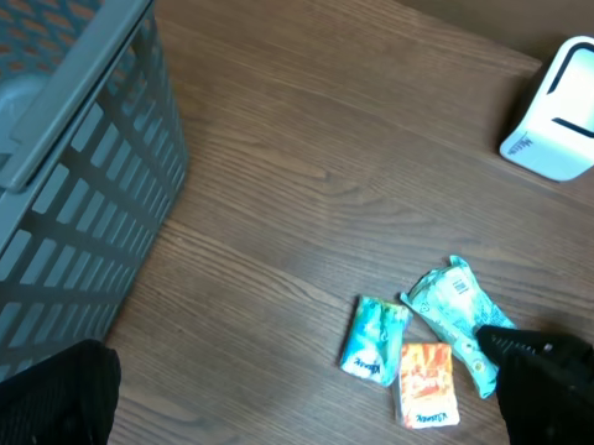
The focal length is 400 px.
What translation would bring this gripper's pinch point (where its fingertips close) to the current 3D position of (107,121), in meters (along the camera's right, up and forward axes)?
(-0.105, 0.089, 0.127)

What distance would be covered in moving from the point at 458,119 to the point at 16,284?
0.458 metres

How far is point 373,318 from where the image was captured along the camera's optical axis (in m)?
0.392

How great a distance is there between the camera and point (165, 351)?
15.91 inches

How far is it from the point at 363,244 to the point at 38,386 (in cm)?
38.3

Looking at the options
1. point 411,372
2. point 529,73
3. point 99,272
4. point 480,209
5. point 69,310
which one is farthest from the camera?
point 529,73

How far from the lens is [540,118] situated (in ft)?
1.336

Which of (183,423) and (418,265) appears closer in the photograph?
(183,423)

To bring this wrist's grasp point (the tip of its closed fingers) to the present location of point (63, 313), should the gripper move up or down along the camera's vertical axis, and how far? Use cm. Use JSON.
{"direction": "down", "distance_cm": 2.6}

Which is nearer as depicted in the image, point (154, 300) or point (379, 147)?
point (154, 300)

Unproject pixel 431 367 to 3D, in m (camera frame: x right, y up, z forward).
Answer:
(0.128, -0.139, 0.380)

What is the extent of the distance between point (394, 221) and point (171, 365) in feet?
0.906

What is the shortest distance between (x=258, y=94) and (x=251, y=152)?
75mm

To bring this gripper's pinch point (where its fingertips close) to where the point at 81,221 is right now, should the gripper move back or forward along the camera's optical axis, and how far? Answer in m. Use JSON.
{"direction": "forward", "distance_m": 0.144}

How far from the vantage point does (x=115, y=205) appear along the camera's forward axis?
0.901 ft

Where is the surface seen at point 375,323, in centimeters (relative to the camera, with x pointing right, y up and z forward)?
(7.7, -9.8, 38.9)

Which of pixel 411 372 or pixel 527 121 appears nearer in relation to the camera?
pixel 411 372

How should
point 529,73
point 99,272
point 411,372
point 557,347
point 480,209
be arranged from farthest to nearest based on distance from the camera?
point 529,73 → point 480,209 → point 411,372 → point 557,347 → point 99,272

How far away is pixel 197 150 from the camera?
457 millimetres

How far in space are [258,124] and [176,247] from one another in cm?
16.8

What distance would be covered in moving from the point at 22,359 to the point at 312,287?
25.7 centimetres

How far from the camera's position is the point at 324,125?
18.45 inches

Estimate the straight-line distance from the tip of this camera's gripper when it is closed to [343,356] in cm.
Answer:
31.2

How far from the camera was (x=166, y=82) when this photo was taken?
0.279m

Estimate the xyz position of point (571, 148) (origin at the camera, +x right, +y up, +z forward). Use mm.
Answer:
(282, 76, 405)

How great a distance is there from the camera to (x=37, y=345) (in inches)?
9.84

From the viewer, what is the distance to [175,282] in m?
0.421
